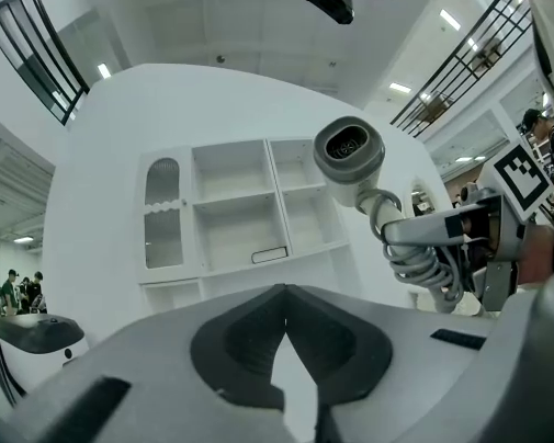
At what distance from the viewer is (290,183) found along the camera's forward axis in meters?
1.04

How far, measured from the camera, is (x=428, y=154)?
4.672ft

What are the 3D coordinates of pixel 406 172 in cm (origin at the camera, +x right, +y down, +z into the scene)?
(120.8, -43.6, 125.5)

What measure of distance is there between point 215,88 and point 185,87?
28.8 cm

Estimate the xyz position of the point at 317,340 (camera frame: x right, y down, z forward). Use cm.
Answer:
(2.1, 6.5, 7.9)

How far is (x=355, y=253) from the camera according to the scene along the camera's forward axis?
3.181 feet

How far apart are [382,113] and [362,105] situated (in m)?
0.71

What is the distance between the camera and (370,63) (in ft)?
9.31

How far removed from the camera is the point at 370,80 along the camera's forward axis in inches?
132.80

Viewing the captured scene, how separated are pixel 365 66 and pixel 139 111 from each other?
516.7cm

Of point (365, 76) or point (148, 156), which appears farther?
point (365, 76)

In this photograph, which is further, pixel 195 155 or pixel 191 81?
pixel 191 81

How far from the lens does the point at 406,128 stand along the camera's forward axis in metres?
3.00

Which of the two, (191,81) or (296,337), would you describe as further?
(191,81)

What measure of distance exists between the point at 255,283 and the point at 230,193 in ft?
1.77

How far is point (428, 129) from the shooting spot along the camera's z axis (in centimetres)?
242.9

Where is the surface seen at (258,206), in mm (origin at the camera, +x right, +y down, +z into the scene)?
(-106, -83, 928)

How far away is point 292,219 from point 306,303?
0.90 metres

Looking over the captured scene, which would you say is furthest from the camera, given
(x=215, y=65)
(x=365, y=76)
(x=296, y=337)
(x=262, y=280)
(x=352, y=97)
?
(x=352, y=97)

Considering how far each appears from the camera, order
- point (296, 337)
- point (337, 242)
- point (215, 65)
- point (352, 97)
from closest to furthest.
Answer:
point (296, 337)
point (337, 242)
point (215, 65)
point (352, 97)

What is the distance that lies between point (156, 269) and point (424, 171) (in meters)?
2.27

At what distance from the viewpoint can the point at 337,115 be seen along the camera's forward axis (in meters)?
1.27

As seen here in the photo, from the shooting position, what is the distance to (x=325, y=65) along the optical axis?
3104 millimetres
